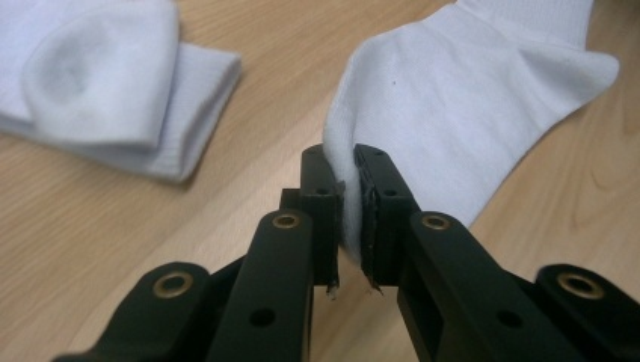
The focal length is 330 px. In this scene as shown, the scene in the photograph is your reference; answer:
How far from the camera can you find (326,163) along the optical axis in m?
0.098

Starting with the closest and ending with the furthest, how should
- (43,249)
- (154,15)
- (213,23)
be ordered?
(43,249) < (154,15) < (213,23)

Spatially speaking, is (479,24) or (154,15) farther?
(479,24)

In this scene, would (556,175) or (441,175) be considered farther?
(556,175)

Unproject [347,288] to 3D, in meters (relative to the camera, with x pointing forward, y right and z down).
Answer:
(0.133, 0.011, 0.044)

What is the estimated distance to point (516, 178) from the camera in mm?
161

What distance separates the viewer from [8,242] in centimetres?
12.6

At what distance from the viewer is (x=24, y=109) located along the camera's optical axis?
0.130 m

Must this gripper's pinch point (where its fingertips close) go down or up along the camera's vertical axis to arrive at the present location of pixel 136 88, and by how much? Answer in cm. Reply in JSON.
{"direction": "up", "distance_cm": 3.5}

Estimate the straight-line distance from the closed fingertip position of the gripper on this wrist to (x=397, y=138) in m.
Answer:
0.044

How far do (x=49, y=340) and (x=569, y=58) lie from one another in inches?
10.28

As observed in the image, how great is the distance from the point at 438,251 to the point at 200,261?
98 millimetres

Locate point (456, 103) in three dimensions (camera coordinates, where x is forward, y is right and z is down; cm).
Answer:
(15.3, 6.4, -3.7)

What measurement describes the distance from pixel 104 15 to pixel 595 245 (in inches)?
9.90

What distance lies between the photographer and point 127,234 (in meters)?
0.132

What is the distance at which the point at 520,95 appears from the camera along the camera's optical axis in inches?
6.55

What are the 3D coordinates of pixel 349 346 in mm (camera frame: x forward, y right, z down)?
(126, 11, 64)

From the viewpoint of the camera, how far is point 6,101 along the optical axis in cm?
13.0

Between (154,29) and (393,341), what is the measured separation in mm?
173

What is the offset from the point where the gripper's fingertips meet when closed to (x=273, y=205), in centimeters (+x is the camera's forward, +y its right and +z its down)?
(3.5, -2.5, 1.5)

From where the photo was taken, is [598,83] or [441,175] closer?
[441,175]

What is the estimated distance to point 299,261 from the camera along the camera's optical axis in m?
0.065

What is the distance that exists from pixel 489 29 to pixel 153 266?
0.665ft

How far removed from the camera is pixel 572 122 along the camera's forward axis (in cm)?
17.8

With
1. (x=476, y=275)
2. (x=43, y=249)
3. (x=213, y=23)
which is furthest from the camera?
(x=213, y=23)

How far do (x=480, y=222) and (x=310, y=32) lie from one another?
13.2 cm

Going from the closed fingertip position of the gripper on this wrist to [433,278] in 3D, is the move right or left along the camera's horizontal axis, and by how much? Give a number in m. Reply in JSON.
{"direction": "right", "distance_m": 0.017}
